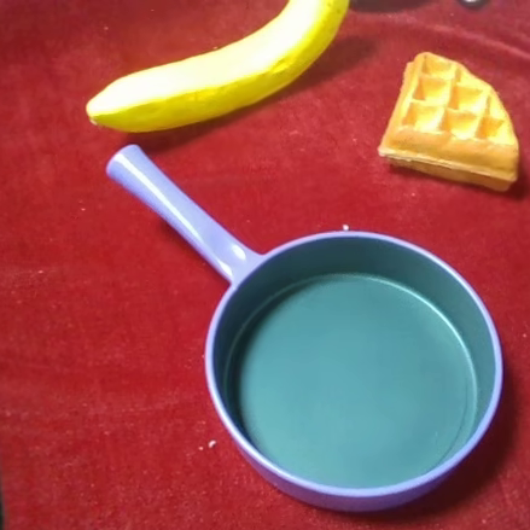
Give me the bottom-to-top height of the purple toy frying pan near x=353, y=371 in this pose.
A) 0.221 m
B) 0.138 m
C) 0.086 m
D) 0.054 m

D

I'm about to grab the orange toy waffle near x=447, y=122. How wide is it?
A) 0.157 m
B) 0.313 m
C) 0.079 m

C

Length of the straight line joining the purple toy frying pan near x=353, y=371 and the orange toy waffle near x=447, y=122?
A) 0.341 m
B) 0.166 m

B

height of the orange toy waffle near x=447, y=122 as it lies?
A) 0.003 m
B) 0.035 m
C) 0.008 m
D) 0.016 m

B

